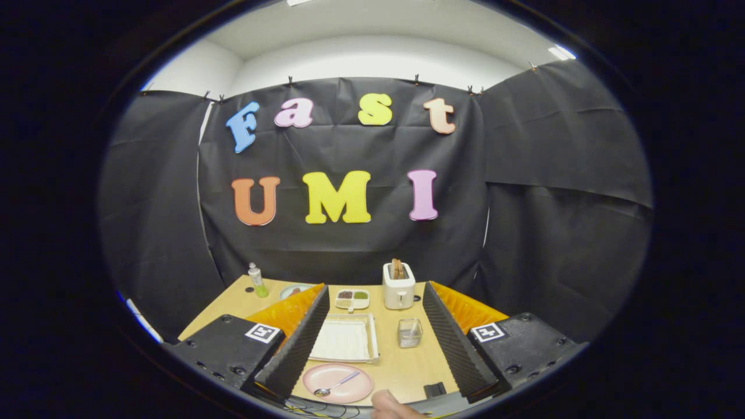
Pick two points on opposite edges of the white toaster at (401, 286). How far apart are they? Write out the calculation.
Physical size ≈ 11.9 cm
Opposite edges: (383, 286), (414, 286)
Apparent size = 414 − 383 = 31 px
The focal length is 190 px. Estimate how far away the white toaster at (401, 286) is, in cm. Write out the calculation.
Distance from the camera = focal length × physical size ÷ apparent size = 190 × 11.9 ÷ 31 = 72.9 cm
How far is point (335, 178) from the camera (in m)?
0.929
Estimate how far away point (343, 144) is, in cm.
91.5
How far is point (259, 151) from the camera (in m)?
0.843
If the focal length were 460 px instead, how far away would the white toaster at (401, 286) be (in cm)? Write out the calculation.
Distance from the camera = focal length × physical size ÷ apparent size = 460 × 11.9 ÷ 31 = 176.6 cm
